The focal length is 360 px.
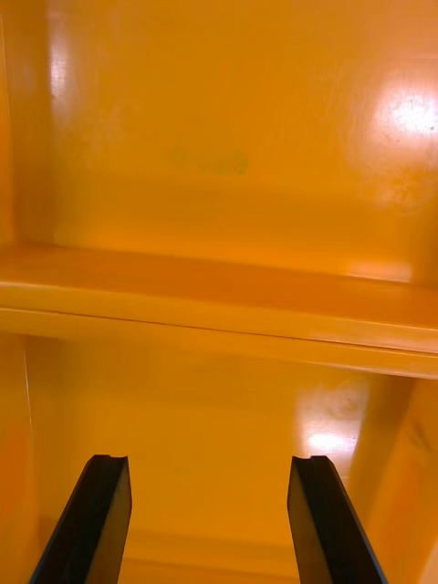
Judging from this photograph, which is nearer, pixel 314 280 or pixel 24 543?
pixel 314 280

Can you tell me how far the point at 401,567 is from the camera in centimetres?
27.2

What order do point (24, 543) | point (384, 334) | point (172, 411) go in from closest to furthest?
point (384, 334) → point (172, 411) → point (24, 543)

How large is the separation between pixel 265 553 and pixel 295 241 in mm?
301

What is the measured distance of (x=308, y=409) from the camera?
0.285 m

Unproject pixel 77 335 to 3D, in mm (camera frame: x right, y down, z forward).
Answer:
(-74, 24, 198)

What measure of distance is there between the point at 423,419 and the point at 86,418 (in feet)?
0.854

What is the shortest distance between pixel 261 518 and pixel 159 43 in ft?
1.245

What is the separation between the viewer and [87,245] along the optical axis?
9.77 inches

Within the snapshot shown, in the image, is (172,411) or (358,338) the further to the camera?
(172,411)

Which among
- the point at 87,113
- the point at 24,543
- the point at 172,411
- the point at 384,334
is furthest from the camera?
the point at 24,543

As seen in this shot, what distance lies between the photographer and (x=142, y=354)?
275mm

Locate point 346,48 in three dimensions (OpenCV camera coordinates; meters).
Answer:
(0.077, -0.139, 0.203)

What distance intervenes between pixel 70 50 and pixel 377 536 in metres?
0.428

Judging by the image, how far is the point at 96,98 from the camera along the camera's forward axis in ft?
0.711

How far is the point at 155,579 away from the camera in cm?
34.9

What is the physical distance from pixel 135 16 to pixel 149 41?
0.014 m

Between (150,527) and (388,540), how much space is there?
8.19 inches

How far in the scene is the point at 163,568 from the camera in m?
0.351

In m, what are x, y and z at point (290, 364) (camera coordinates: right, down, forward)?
(0.060, 0.055, 0.273)

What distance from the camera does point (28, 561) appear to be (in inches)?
12.94

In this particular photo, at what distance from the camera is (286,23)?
20.0 cm

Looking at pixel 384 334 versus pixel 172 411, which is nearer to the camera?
pixel 384 334
